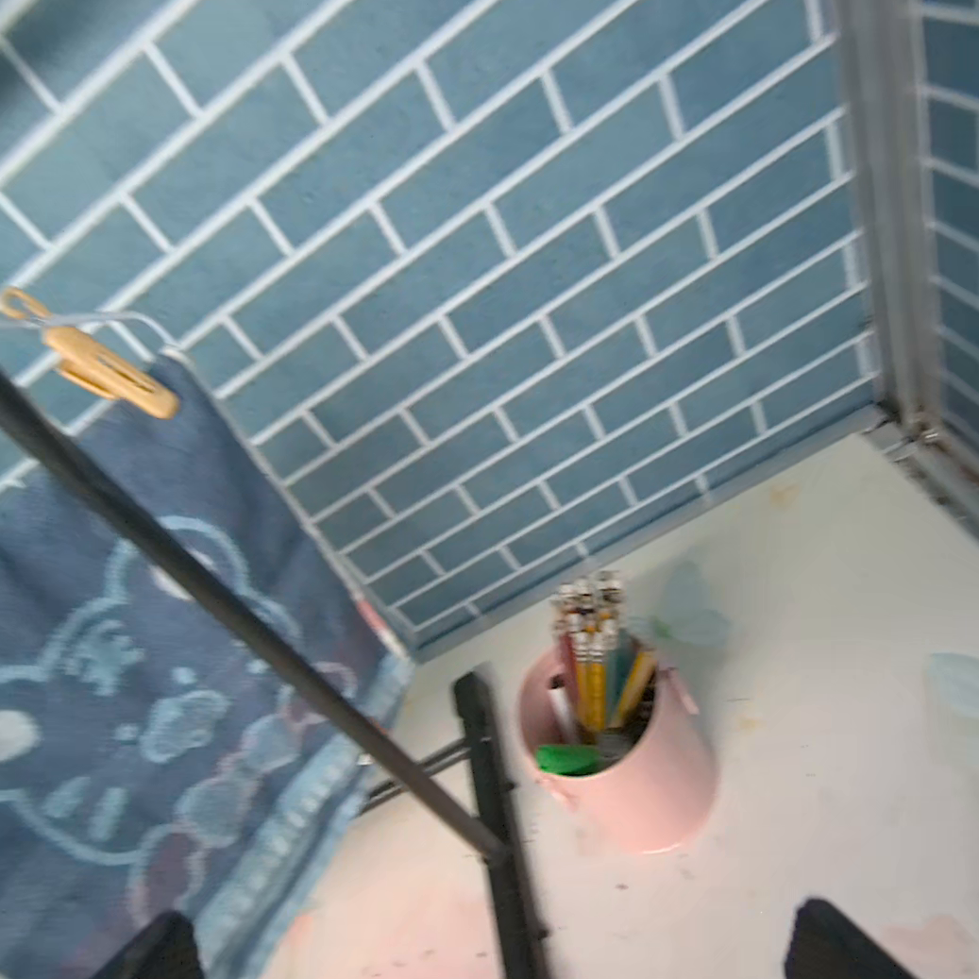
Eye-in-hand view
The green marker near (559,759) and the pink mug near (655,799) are 6 cm apart.
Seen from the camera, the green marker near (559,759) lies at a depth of 35 cm.
